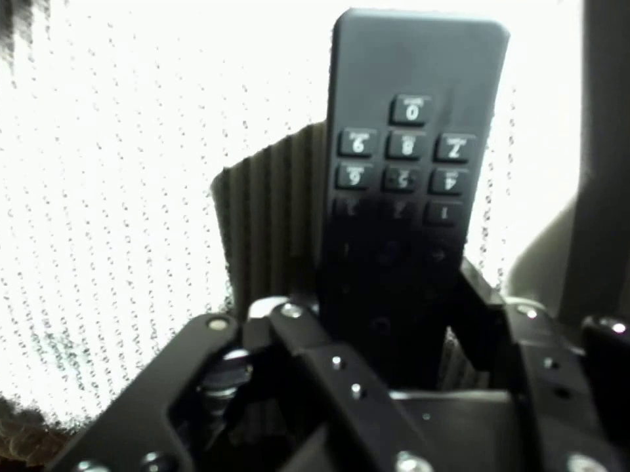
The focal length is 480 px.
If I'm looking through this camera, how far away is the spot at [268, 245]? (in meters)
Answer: The camera is 0.18 m from the spot at [268, 245].
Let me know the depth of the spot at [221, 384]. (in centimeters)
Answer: 11 cm or so.
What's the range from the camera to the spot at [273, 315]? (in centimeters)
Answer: 12 cm, roughly.
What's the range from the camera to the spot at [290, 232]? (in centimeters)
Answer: Maybe 18 cm.
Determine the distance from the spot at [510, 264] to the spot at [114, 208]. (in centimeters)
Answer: They're about 15 cm apart.
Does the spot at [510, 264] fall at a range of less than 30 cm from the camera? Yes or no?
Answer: Yes
